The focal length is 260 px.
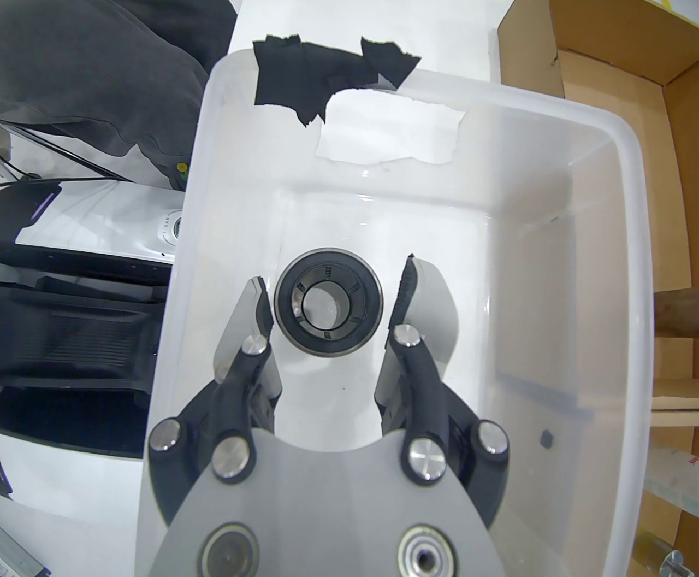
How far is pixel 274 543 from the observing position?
0.044 metres

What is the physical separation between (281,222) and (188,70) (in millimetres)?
270

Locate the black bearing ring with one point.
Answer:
[327, 309]

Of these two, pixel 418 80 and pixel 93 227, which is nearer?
pixel 418 80

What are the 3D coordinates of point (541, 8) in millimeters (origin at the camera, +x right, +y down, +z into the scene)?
(146, -196, 165)

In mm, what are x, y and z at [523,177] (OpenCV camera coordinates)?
(116, -63, 159)

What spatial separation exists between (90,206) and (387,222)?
1.659 ft

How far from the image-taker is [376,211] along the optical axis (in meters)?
0.202

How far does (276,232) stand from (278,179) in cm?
3.9

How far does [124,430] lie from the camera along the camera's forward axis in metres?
0.422

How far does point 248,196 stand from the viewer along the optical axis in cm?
19.3

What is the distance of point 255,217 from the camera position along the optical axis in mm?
193

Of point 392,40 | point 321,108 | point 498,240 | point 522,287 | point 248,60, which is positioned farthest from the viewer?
point 392,40

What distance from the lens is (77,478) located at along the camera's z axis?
36.4cm

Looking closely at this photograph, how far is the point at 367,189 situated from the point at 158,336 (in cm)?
49.1

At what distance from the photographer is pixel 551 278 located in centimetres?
14.6

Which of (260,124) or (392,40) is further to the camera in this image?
(392,40)

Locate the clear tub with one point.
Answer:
(606,180)

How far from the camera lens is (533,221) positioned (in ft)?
0.537
